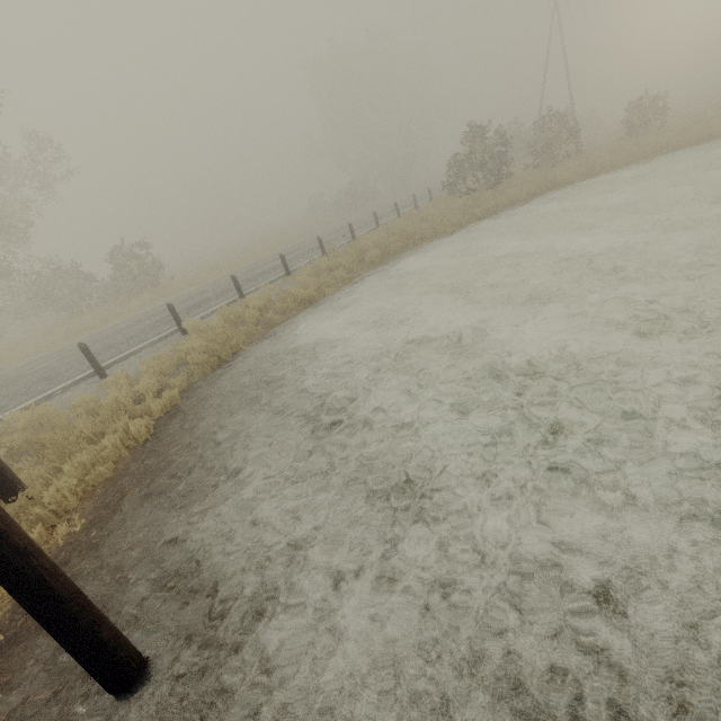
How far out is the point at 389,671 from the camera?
8.18ft

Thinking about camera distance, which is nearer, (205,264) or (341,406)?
(341,406)

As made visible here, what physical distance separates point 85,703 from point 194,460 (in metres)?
2.85

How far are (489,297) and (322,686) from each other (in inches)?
286

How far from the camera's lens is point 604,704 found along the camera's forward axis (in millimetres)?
2096

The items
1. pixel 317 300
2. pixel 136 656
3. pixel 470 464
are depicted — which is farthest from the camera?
pixel 317 300

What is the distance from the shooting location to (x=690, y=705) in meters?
2.01

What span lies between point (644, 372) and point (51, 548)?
771cm

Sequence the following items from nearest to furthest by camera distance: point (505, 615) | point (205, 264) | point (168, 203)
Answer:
point (505, 615), point (205, 264), point (168, 203)

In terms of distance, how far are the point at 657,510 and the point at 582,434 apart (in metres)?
1.02

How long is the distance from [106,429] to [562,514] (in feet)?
23.8

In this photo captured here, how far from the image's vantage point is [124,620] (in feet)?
11.0

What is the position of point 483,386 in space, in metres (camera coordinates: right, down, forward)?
(1.75, 0.38, 5.12)

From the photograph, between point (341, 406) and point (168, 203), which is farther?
point (168, 203)

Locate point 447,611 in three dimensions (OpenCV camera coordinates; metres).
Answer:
(0.66, 1.90, 2.73)

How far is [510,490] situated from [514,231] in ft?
37.8

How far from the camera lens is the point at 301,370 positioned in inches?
284

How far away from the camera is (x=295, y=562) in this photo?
3.43m

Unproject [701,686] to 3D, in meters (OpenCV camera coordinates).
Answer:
(1.95, 1.86, 2.06)

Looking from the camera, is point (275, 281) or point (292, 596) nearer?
point (292, 596)

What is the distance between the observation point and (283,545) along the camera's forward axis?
3639mm

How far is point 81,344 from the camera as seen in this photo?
938 centimetres

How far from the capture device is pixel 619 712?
2053 mm
